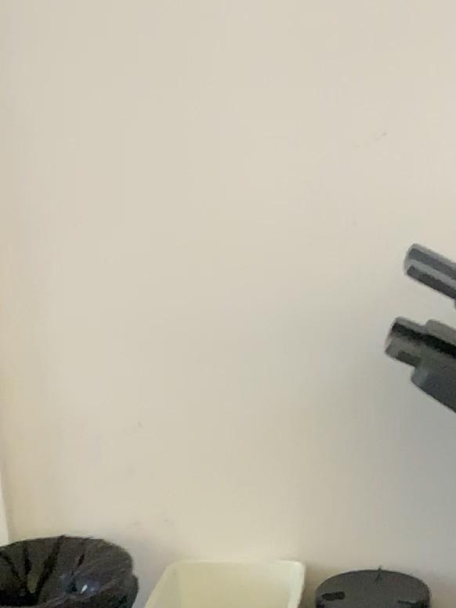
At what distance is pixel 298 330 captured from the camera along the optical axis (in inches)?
107

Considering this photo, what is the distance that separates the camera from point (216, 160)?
2.67 metres

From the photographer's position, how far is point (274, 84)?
103 inches

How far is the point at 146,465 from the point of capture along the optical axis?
2854 millimetres

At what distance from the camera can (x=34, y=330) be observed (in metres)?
2.82

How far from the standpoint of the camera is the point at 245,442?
280 cm

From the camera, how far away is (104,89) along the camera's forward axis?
268cm

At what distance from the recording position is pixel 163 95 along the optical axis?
2660 mm

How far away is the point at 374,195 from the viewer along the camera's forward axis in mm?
2633
